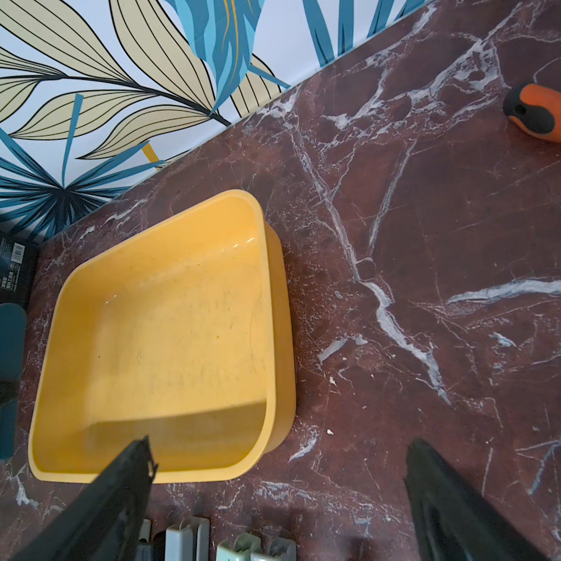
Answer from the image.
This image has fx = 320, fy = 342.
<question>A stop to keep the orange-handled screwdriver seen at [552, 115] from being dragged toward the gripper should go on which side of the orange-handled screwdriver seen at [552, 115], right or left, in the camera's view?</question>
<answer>left</answer>
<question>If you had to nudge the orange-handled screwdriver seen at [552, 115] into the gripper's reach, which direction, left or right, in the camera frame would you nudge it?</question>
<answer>left</answer>
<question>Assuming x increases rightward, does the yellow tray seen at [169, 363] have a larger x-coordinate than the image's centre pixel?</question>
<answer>no</answer>
